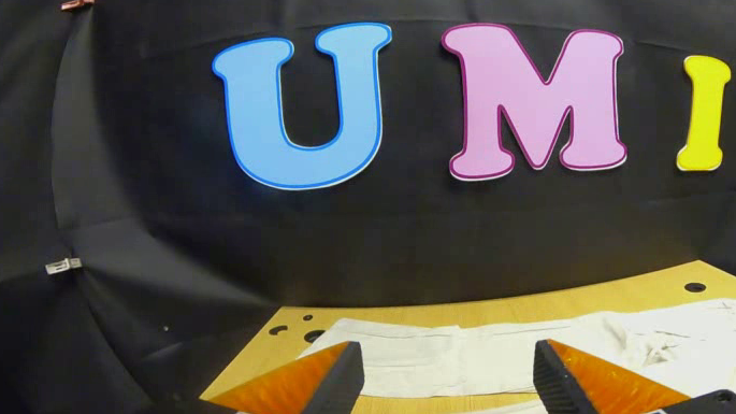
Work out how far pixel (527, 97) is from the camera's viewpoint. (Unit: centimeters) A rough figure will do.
about 49 cm
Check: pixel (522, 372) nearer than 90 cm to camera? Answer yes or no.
yes
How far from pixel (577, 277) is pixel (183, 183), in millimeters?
about 862 mm
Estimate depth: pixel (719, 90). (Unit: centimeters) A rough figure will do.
about 39 cm
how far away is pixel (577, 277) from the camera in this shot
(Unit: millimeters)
about 610 mm
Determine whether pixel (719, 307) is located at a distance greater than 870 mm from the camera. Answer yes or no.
no
